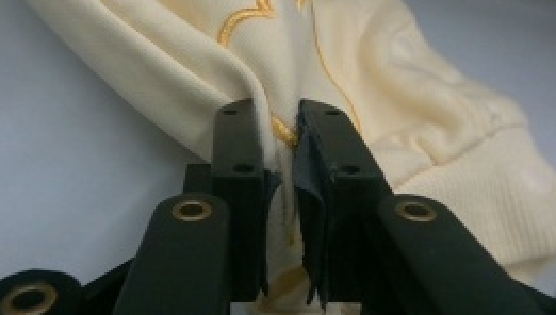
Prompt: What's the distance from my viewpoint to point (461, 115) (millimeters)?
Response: 118 millimeters

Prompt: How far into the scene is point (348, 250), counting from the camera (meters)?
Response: 0.081 meters

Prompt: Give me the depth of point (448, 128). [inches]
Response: 4.7 inches

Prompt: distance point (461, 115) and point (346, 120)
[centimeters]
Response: 3.5 centimeters

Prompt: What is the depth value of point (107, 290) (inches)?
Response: 2.7 inches

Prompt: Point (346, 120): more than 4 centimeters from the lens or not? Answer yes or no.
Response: yes

